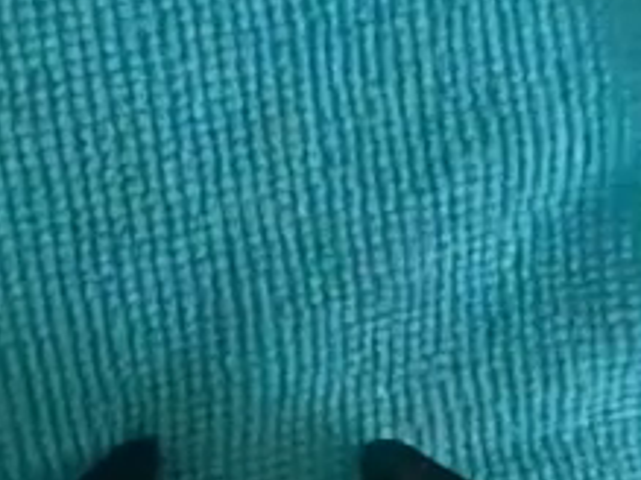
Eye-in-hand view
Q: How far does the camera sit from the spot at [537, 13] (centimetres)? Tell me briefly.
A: About 11.8 cm.
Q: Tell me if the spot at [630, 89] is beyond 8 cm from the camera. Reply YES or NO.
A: YES.
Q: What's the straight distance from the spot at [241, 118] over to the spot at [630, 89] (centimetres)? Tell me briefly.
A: I get 4.9 cm.
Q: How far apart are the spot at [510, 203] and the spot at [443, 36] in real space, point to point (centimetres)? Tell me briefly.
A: About 2.1 cm.
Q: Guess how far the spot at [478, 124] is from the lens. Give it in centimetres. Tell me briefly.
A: 11.6 cm.
